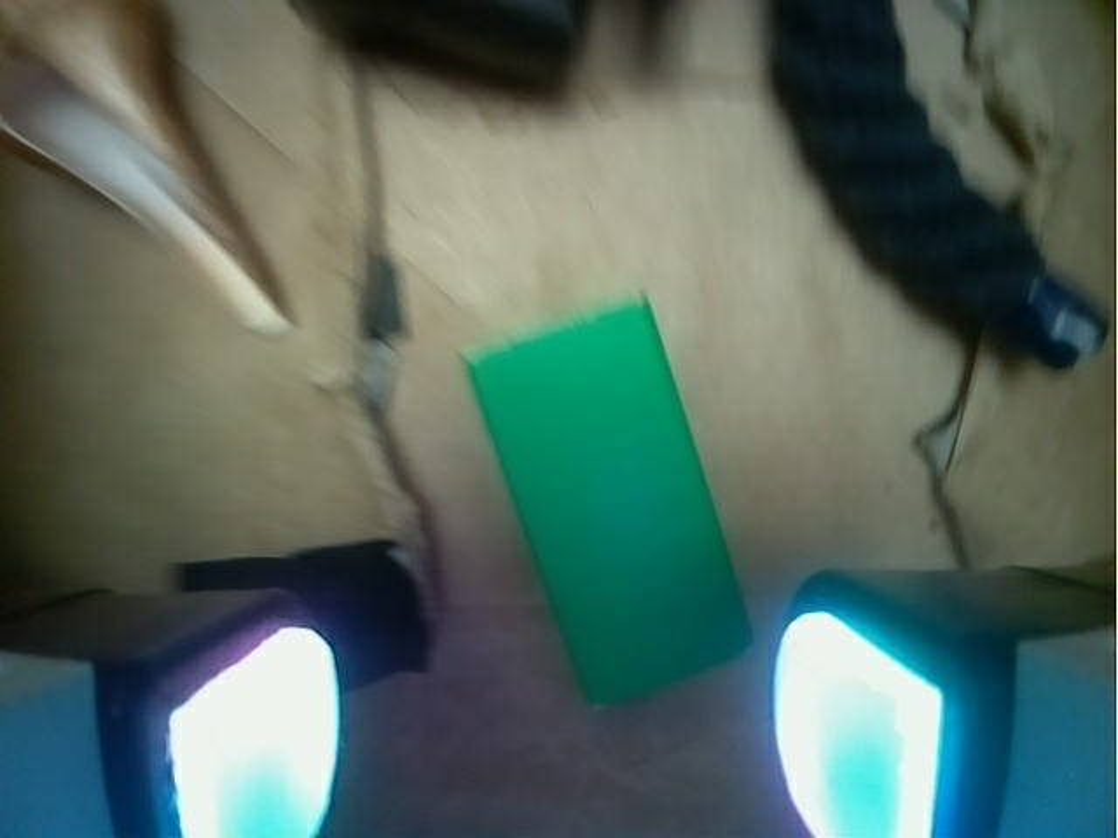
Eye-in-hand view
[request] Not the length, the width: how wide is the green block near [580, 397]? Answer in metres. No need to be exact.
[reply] 0.03m.
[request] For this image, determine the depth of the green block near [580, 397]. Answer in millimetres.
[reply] 86mm.
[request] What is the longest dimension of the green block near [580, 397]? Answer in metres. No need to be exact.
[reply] 0.06m.
